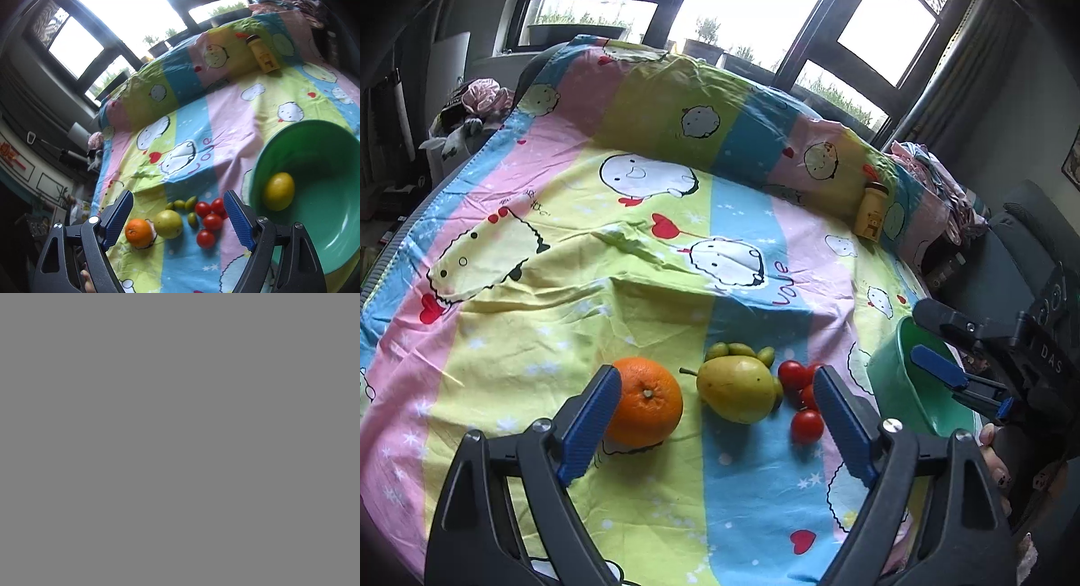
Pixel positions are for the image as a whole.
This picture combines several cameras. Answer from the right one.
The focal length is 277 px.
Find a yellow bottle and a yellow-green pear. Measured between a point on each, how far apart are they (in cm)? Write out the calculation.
Yellow bottle: at (870, 212), depth ~ 54.5 cm
Yellow-green pear: at (736, 388), depth ~ 19.2 cm
Gap in the image plane ~ 41.7 cm
Depth gap = 54.5 - 19.2 = 35.3 cm
Distance = sqrt(gap in the image plane**2 + depth gap**2) = sqrt(41.7**2 + 35.3**2) = 54.6 cm
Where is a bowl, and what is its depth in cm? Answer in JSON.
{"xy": [900, 384], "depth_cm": 22.3}
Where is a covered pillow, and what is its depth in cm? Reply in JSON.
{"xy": [703, 112], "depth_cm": 45.6}
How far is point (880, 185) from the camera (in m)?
0.528
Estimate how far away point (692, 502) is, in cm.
16.4
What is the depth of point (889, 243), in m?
0.668
